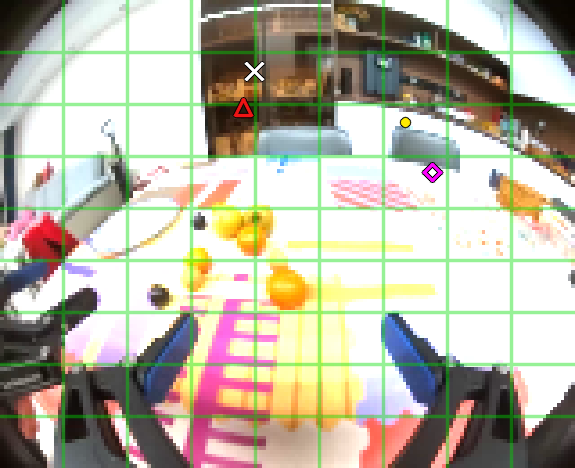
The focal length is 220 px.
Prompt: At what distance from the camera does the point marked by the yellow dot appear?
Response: ~104.6 centimeters

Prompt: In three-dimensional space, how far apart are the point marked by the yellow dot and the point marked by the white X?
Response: ~102.0 centimeters

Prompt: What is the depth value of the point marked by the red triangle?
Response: ~127.3 centimeters

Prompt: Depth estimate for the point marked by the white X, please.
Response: ~111.0 centimeters

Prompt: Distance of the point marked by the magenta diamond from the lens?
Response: ~65.8 centimeters

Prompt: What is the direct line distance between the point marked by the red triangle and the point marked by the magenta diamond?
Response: ~124.6 centimeters

